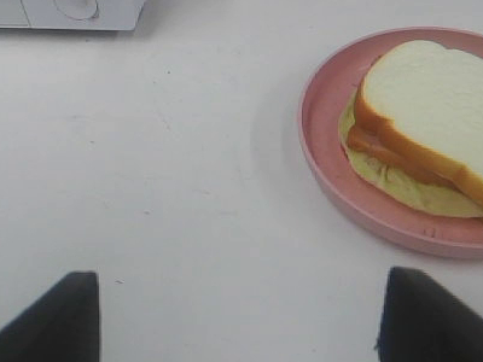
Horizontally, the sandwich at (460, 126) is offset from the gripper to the right.
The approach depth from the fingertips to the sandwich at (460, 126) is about 26.8 centimetres.
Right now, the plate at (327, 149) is 32.5 centimetres from the gripper tips.
